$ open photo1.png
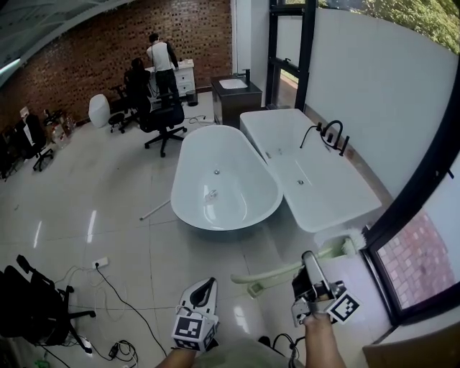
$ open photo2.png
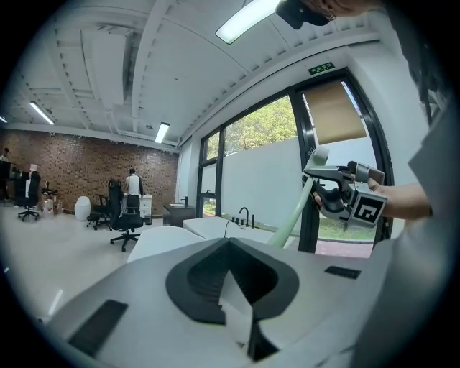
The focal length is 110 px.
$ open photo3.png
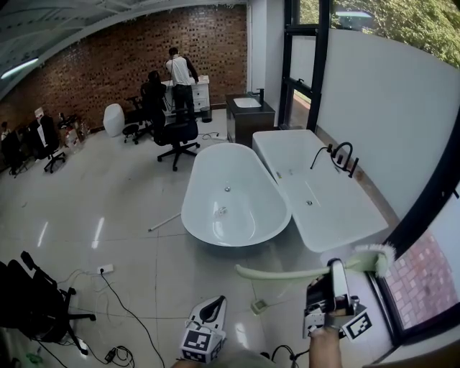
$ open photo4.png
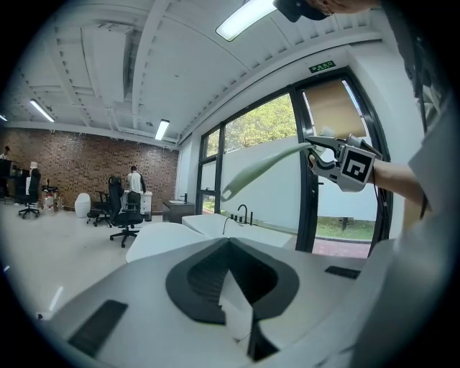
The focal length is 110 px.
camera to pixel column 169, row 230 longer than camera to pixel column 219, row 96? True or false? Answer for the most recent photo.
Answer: false
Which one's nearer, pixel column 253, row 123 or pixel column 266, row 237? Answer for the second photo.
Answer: pixel column 266, row 237
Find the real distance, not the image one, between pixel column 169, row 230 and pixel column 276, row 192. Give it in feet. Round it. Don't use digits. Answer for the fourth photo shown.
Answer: six feet
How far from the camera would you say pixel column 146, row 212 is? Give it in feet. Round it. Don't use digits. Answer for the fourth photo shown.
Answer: eleven feet
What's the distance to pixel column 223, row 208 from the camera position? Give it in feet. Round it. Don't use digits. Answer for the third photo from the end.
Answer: nine feet
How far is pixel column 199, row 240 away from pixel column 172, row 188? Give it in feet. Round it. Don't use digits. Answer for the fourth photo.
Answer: fifteen feet
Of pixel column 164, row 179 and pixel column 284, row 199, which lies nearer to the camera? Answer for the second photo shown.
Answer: pixel column 284, row 199
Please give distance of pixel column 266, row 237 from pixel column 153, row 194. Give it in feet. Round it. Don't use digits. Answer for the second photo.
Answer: sixteen feet
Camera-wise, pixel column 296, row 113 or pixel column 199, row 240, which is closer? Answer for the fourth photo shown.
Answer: pixel column 199, row 240
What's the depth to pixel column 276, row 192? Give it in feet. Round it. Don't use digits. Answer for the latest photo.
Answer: six feet
